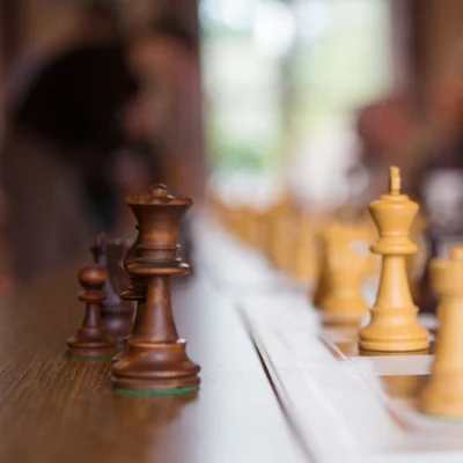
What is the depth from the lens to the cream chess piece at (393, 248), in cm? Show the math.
Opposite edges: (393, 166), (393, 352)
Actual span across the line of sight ≈ 9.2 cm
Apparent span = 352 − 166 = 186 px
Focal length ≈ 1760 px
Depth = focal length × actual span / apparent span = 1760 × 9.2 / 186 = 87.1 cm
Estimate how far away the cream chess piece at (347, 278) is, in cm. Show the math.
Opposite edges: (347, 224), (342, 321)
Actual span across the line of sight ≈ 5.6 cm
Apparent span = √((347 − 342)² + (321 − 224)²) = 97 px
Depth = focal length × actual span / apparent span = 1760 × 5.6 / 97 = 101.6 cm
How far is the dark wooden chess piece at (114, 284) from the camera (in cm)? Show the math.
Opposite edges: (112, 237), (118, 343)
Actual span across the line of sight ≈ 5.3 cm
Apparent span = √((118 − 112)² + (343 − 237)²) = 106 px
Depth = focal length × actual span / apparent span = 1760 × 5.3 / 106 = 88.0 cm
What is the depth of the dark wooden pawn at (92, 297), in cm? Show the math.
Opposite edges: (92, 263), (92, 358)
Actual span across the line of sight ≈ 4.5 cm
Apparent span = 358 − 263 = 95 px
Depth = focal length × actual span / apparent span = 1760 × 4.5 / 95 = 83.4 cm
